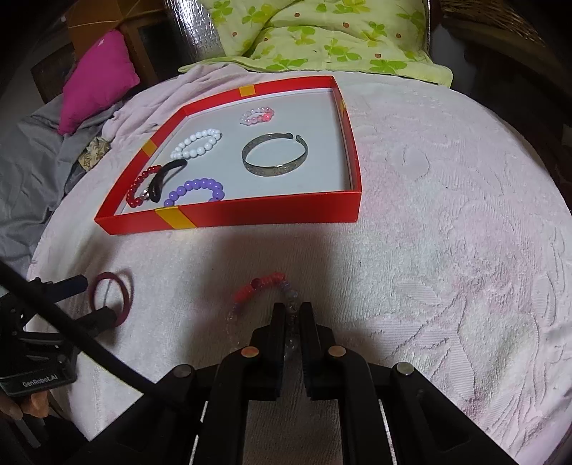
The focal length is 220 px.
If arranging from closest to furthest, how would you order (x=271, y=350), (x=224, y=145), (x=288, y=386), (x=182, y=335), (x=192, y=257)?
(x=271, y=350) < (x=288, y=386) < (x=182, y=335) < (x=192, y=257) < (x=224, y=145)

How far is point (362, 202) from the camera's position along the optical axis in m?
0.156

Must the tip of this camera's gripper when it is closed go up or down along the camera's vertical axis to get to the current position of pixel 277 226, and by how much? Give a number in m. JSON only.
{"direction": "up", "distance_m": 0.055}

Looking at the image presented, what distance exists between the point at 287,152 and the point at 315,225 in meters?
0.088

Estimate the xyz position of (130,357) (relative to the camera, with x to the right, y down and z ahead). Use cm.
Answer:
(-12.2, 8.0, 12.1)

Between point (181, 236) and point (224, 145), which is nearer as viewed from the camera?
point (181, 236)

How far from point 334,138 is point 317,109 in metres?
0.078

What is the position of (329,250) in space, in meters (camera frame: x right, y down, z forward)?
(0.025, -0.001, 0.141)

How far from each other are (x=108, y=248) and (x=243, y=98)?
298 millimetres

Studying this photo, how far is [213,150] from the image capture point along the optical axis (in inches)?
8.72

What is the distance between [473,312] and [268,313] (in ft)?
0.443

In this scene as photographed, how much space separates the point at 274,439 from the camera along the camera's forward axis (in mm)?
87

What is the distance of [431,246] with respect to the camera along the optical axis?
0.131m

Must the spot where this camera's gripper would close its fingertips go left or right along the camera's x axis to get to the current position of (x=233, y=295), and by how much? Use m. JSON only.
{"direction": "left", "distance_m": 0.037}

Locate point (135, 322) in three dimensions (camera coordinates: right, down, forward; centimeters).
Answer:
(-12.2, 5.5, 13.6)

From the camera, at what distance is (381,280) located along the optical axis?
0.413 feet

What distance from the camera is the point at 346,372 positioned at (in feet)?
0.214

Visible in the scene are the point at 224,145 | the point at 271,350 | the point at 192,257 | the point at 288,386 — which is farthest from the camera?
the point at 224,145

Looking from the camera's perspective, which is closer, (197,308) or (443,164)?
(197,308)

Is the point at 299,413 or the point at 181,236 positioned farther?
the point at 181,236

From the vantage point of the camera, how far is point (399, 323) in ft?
0.363

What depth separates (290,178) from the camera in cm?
17.5

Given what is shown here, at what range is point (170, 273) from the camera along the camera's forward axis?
15.3 cm

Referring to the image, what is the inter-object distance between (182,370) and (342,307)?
0.090 meters

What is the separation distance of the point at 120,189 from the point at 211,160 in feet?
0.420

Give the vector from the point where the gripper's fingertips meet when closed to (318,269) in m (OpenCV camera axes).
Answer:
(0.016, -0.026, 0.006)

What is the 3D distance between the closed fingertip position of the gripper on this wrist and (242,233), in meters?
0.068
